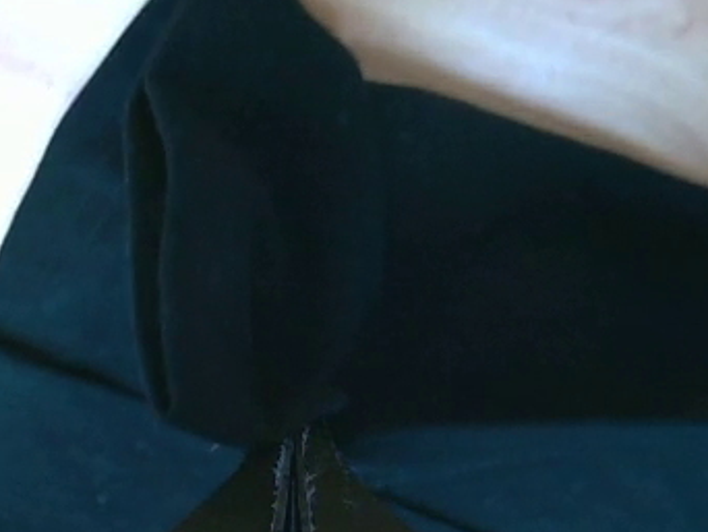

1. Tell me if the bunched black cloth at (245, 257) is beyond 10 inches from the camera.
no
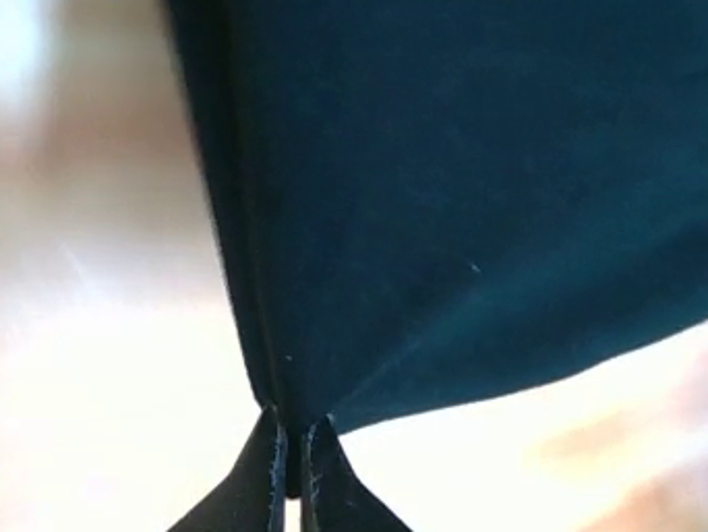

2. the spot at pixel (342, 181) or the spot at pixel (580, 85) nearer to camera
the spot at pixel (342, 181)
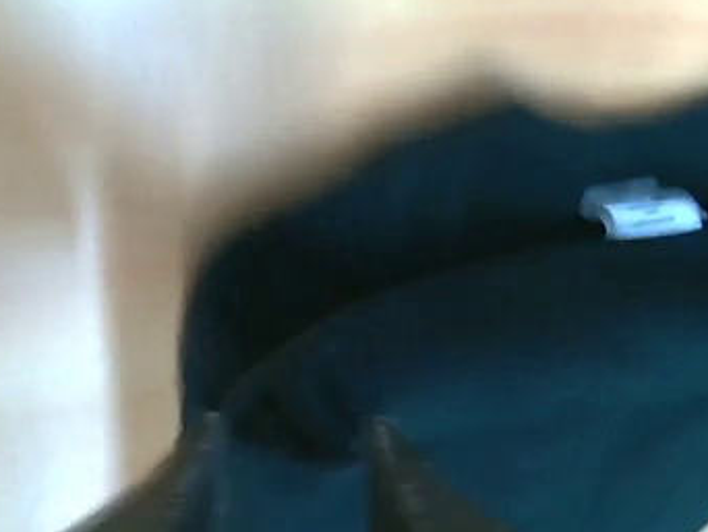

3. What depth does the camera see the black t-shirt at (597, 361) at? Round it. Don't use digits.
nine inches
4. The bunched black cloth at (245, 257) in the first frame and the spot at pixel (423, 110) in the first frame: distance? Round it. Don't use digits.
two inches
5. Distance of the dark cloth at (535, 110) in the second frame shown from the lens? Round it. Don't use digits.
eight inches
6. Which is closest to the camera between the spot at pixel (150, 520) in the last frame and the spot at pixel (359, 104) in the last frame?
the spot at pixel (150, 520) in the last frame
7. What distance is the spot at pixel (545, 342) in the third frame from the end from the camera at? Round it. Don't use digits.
eight inches
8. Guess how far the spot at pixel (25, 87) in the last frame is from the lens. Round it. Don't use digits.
five inches
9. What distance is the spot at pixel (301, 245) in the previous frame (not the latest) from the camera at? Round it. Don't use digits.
seven inches
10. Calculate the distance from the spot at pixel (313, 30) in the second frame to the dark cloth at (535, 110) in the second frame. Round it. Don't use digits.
three inches
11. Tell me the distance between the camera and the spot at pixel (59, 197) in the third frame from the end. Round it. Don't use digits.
seven inches
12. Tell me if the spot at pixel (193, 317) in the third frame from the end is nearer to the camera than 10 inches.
yes
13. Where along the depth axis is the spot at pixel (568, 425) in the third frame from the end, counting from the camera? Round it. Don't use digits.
nine inches
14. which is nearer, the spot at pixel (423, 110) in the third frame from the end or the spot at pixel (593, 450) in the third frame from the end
the spot at pixel (423, 110) in the third frame from the end
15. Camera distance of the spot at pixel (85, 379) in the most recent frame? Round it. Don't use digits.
seven inches
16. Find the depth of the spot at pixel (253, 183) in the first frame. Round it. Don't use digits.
seven inches
